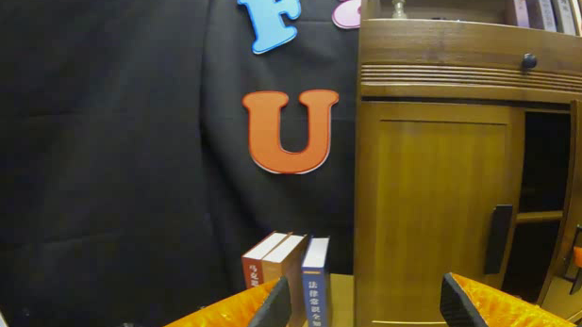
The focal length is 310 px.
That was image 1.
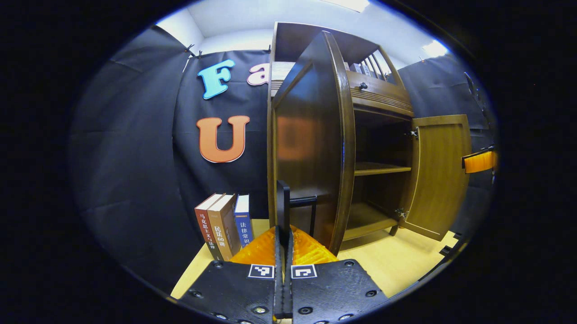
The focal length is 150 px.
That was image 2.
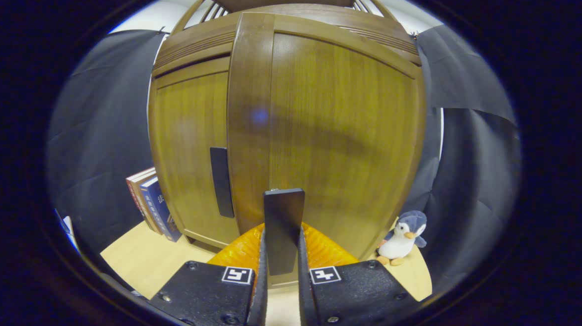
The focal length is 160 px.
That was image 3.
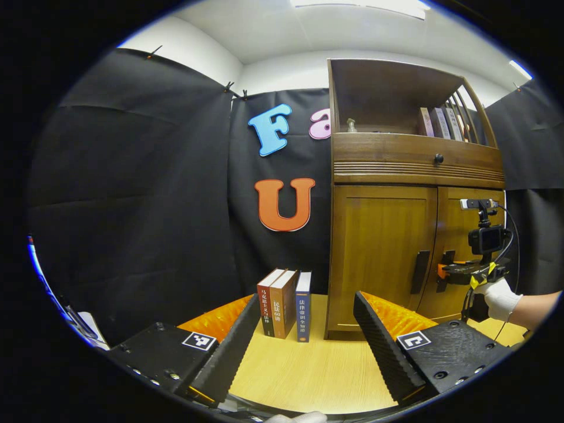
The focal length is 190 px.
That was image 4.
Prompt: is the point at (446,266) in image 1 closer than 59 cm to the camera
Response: Yep.

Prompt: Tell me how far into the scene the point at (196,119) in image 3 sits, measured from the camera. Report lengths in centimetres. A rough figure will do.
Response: About 14 cm.

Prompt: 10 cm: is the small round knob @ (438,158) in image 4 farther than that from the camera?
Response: Yep.

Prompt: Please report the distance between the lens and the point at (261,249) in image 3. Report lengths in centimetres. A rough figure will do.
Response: 10 cm.

